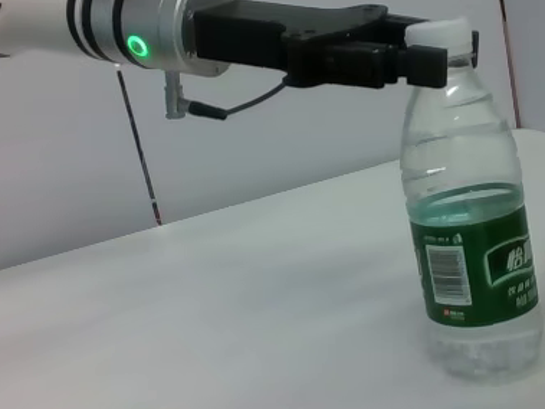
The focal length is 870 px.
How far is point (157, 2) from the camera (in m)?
0.456
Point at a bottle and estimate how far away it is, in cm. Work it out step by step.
Pixel: (459, 160)
Endpoints: (440, 22), (490, 379)
Span in the image = sqrt((490 - 440)^2 + (379 - 22)^2) = 360 px
Real span ≈ 18.2 cm
Distance from the camera = focal length * real span / span in the image = 870 * 18.2 / 360 = 44.0 cm
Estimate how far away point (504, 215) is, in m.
0.422
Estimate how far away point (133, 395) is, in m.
0.512
